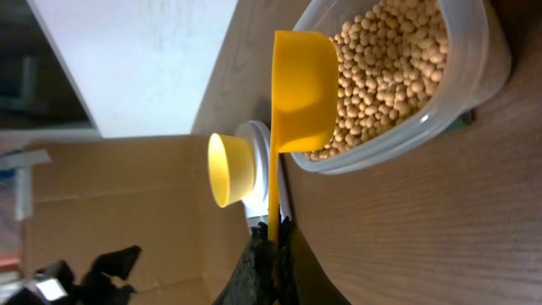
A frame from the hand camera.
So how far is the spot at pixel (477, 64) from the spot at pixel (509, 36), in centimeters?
7.6 cm

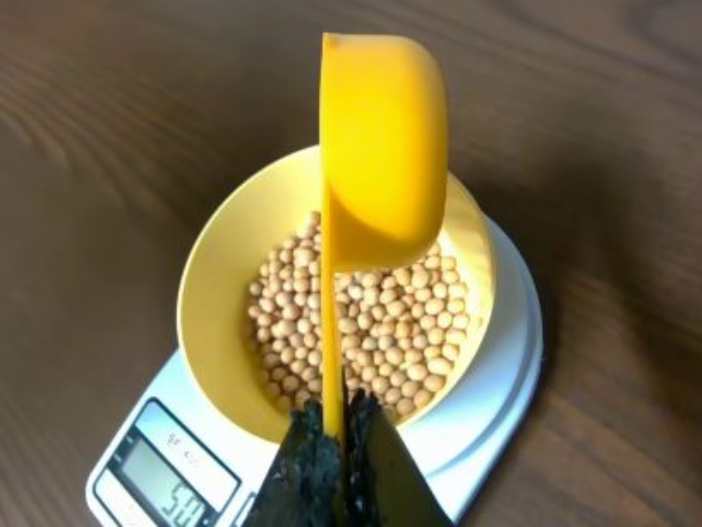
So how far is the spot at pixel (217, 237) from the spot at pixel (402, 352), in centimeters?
8.8 cm

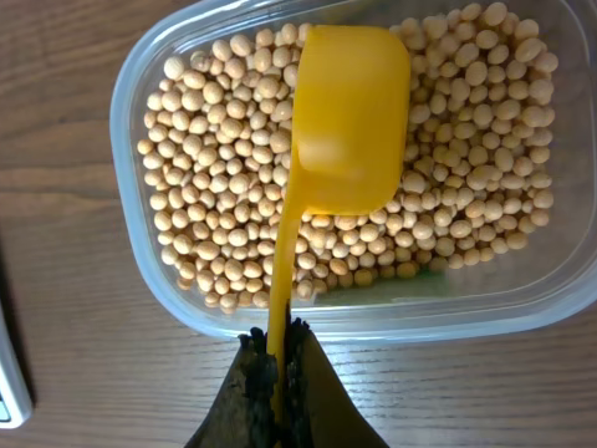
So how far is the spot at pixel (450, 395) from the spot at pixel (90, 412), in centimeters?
22.3 cm

